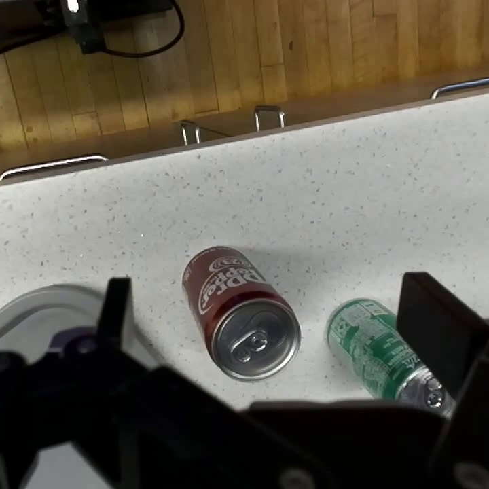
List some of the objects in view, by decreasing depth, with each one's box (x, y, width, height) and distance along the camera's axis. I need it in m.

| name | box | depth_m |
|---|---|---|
| green soda can | [327, 298, 127, 118] | 0.367 |
| red soda can | [182, 247, 119, 134] | 0.290 |

